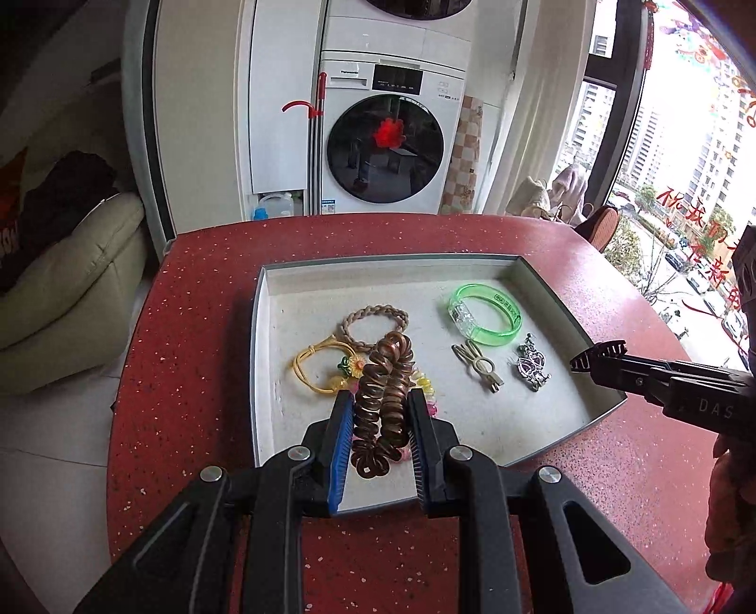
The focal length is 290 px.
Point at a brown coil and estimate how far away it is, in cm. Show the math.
Pixel: (384, 382)
Edge pixels: (355, 402), (402, 406)
Span in pixels = √((402 − 355)² + (406 − 402)²) = 47 px
Actual span ≈ 1.9 cm
Distance = focal length × actual span / span in pixels = 290 × 1.9 / 47 = 11.7 cm
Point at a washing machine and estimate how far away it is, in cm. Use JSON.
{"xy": [392, 111], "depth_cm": 92.0}
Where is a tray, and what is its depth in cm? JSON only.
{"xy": [303, 299], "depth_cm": 26.9}
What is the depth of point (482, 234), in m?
0.420
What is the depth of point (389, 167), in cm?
110.2
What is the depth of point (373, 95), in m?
0.851
